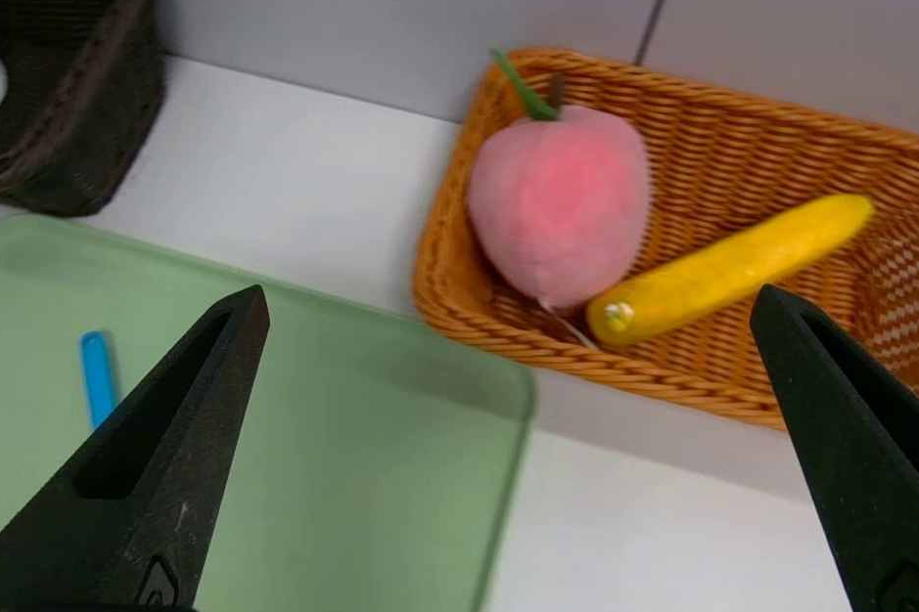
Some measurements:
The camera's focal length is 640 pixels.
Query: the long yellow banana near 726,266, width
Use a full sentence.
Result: The breadth of the long yellow banana near 726,266 is about 1.5 inches.
